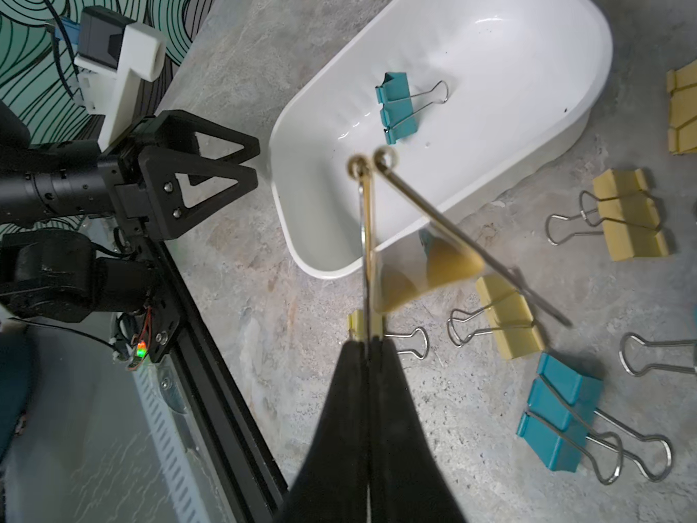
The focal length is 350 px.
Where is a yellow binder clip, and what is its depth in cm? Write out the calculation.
Location: (627, 210)
Edges: (601, 174), (608, 249)
Size in pixels = √((608 − 601)² + (249 − 174)²) = 75 px
True size ≈ 4.4 cm
Distance = focal length × true size / size in pixels = 350 × 4.4 / 75 = 20.5 cm
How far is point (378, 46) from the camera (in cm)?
29.1
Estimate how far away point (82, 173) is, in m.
0.26
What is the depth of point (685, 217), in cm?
19.7
